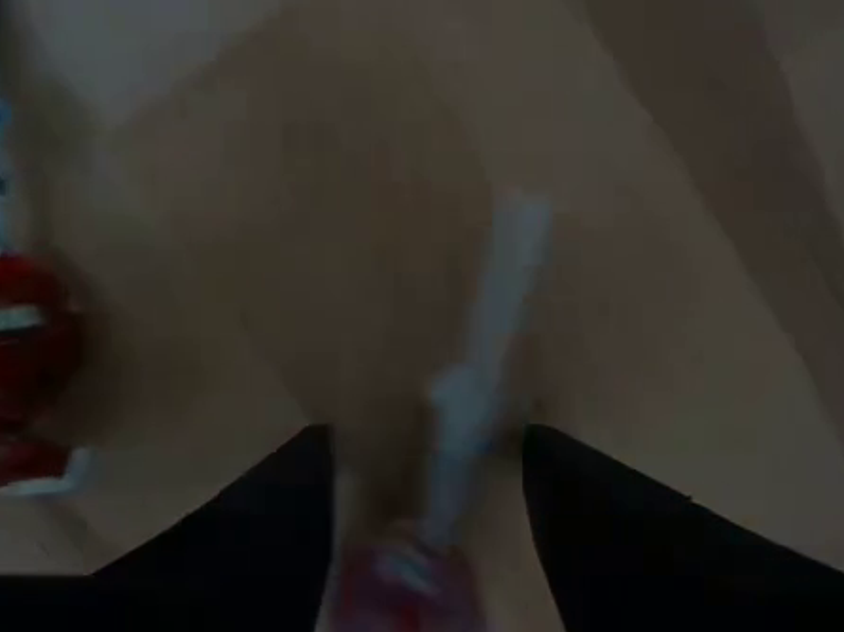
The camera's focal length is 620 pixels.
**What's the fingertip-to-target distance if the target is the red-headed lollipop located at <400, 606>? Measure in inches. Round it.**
1 inch

